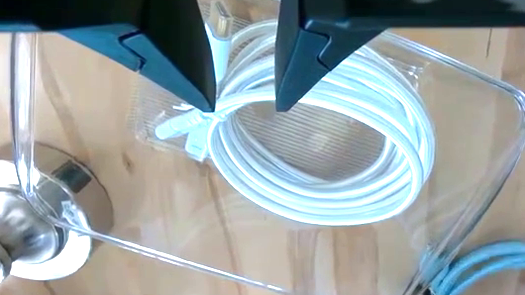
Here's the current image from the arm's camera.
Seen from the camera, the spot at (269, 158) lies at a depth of 25.4 cm.
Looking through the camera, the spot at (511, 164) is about 25.8 cm away.
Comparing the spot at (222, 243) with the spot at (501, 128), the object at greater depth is the spot at (222, 243).
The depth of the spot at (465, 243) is 29.1 cm.
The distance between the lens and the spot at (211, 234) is 31.0 cm.
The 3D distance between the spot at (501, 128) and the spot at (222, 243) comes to 25.7 cm.
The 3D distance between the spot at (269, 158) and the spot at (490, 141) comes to 17.7 cm.
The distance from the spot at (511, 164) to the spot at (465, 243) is 8.2 cm.
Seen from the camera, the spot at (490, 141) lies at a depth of 25.2 cm.
